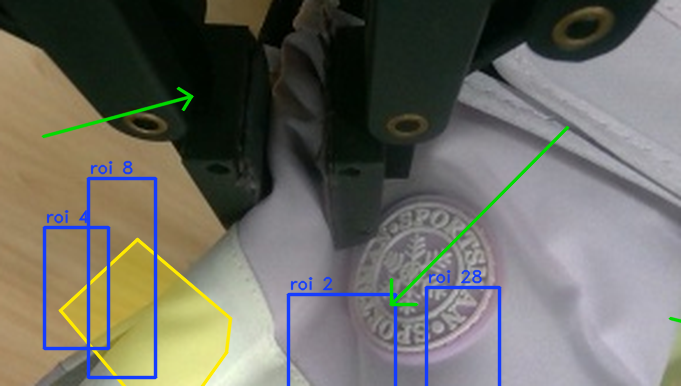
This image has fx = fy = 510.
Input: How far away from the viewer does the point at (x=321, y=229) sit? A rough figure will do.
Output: 10 cm
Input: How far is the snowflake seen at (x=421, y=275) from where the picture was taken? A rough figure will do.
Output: 9 cm
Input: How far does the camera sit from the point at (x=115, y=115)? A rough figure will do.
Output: 7 cm
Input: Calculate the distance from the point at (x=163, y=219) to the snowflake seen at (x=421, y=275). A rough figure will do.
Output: 23 cm
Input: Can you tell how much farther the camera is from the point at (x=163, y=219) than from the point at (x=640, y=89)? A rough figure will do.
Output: 20 cm
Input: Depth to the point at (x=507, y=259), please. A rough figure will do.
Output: 9 cm
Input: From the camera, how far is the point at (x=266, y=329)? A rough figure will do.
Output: 9 cm
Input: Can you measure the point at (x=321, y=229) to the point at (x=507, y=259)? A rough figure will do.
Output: 3 cm
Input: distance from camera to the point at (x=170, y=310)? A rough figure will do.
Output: 9 cm
